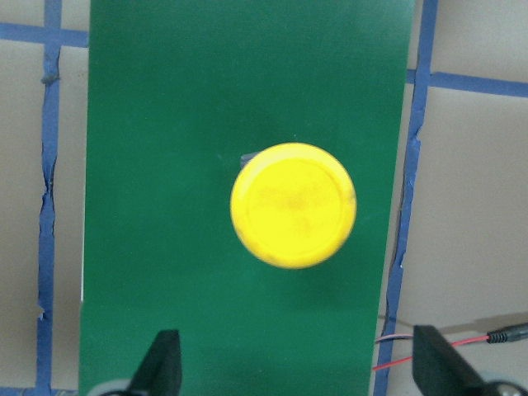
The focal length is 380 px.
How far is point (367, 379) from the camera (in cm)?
20.8
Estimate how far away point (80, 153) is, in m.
0.25
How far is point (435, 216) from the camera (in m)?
0.27
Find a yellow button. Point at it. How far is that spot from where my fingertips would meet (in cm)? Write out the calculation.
Where the fingertips would meet: at (293, 336), depth ≈ 16.0 cm
Yellow button: at (292, 194), depth ≈ 14.4 cm
Forward = object depth - fingertip depth = 14.4 - 16.0 = -1.6 cm
Right of the fingertips ≈ -0.2 cm
Down from the fingertips ≈ -5.9 cm
Straight-line distance = √(forward² + right² + down²) = √((-1.6)² + (-0.2)² + (-5.9)²) = 6.1 cm
